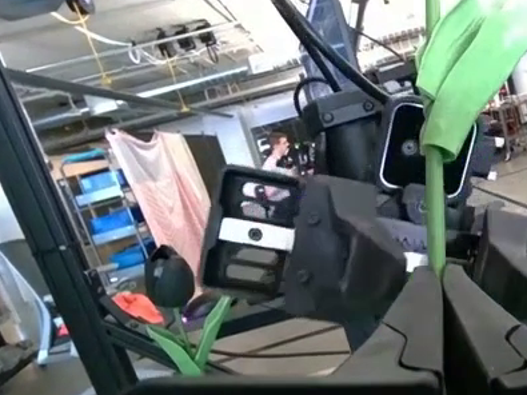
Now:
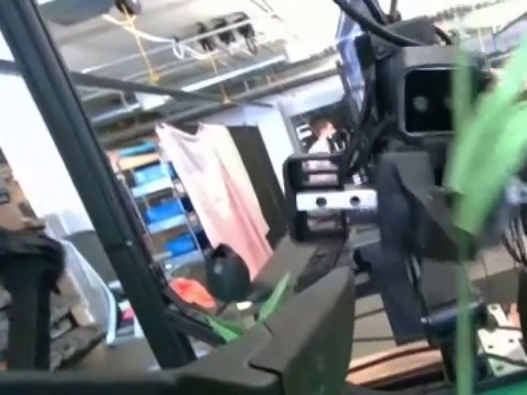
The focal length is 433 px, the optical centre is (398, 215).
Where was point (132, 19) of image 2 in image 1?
[84, 19]
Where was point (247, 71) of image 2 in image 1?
[207, 80]
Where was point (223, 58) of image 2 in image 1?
[182, 65]
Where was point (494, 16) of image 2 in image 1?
hidden
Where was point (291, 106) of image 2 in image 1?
[252, 117]
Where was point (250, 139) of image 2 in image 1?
[208, 149]
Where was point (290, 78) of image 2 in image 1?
[252, 89]
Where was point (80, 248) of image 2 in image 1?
[12, 259]
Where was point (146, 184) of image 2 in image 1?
[92, 192]
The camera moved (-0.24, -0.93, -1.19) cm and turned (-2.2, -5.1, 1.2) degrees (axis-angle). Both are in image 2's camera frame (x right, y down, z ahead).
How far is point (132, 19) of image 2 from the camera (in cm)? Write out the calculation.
In image 1: (84, 19)
Lens distortion: too large to triangulate
Depth: about 384.5 cm
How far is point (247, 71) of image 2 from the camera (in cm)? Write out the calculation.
In image 1: (207, 80)
Lens distortion: small
With the camera's turn undone = (207, 80) rotated by (2.2, 5.1, -1.2) degrees = (247, 70)
Disparity in y = 70 - 71 = -1 px, too small to triangulate
Depth: about 469.5 cm
